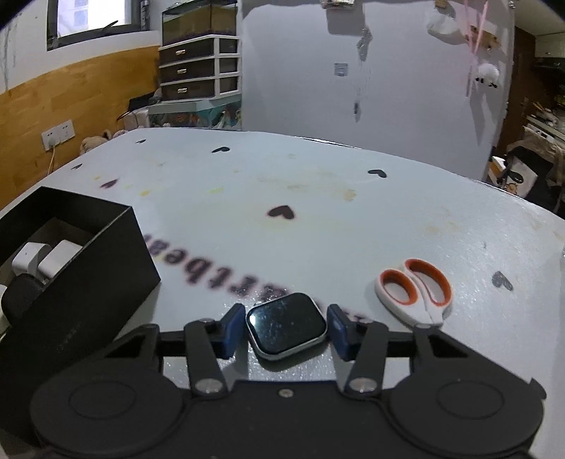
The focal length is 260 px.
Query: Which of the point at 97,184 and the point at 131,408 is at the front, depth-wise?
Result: The closer one is the point at 131,408.
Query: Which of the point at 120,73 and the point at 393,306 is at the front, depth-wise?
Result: The closer one is the point at 393,306.
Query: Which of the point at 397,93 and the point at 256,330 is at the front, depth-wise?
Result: The closer one is the point at 256,330.
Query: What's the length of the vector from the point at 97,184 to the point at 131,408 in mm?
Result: Straight line: 430 millimeters.
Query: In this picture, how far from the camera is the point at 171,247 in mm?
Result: 224 millimeters, roughly.
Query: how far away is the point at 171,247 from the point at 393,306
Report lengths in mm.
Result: Roughly 192 millimeters in a straight line.
